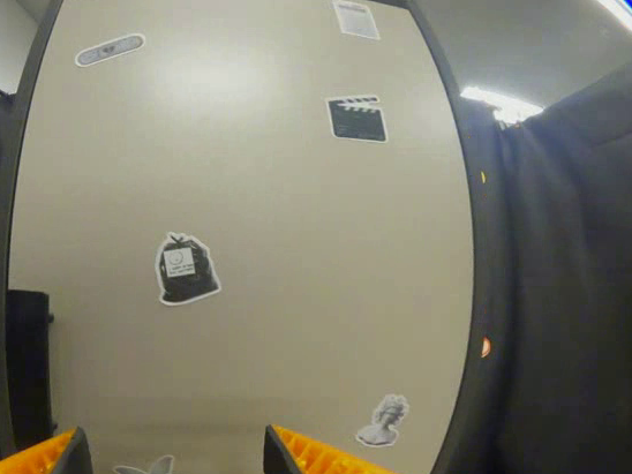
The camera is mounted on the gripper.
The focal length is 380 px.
Q: Estimate the real-world distance between the point at (383, 401) and the point at (189, 473). No need to be exact.
A: 15 centimetres
Q: what depth is the point at (34, 271) at
No need to be exact.
A: 19 centimetres
Q: Can you tell how far the point at (460, 326) is from the camera? No need to be exact.
A: 26 centimetres
Q: How far does the point at (143, 444) lie from the point of view of this shot? No need to be exact.
A: 19 centimetres
